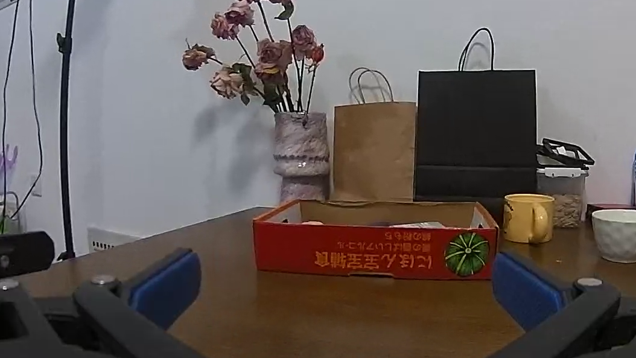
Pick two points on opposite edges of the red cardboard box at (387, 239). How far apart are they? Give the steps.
Real span ≈ 32.2 cm
Opposite edges: (254, 238), (496, 241)
Span in pixels = √((496 - 254)² + (241 - 238)²) = 242 px
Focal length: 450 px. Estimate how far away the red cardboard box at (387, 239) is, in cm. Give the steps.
Distance = focal length · real span / span in pixels = 450 · 32.2 / 242 = 59.9 cm
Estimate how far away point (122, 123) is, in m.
1.362
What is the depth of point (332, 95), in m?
1.113
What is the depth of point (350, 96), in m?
1.098
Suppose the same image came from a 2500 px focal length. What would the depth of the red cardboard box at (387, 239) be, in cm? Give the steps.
Distance = focal length · real span / span in pixels = 2500 · 32.2 / 242 = 332.6 cm
